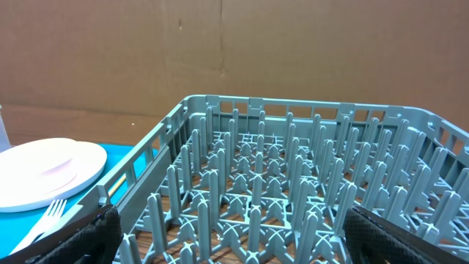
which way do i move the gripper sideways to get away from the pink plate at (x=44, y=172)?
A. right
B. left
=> A
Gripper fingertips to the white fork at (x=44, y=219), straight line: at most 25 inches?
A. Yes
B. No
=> A
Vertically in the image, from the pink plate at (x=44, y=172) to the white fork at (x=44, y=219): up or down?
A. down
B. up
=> A
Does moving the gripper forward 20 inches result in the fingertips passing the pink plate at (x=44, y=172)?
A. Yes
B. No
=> A
